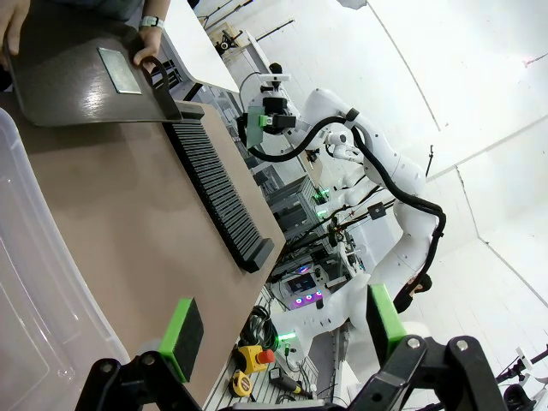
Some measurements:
(1) How far off is the spot at [75, 97] from whoever took this picture in centimeters? Roughly is fine.
Solution: around 42 cm
(2) the spot at [295, 384] vs the spot at [305, 32], which is further away
Solution: the spot at [305, 32]
(3) The spot at [52, 38] or the spot at [411, 77]: which one is farther away from the camera?
Solution: the spot at [411, 77]
(4) Is the spot at [127, 92] more than 40 cm from where the picture was taken?
Solution: yes
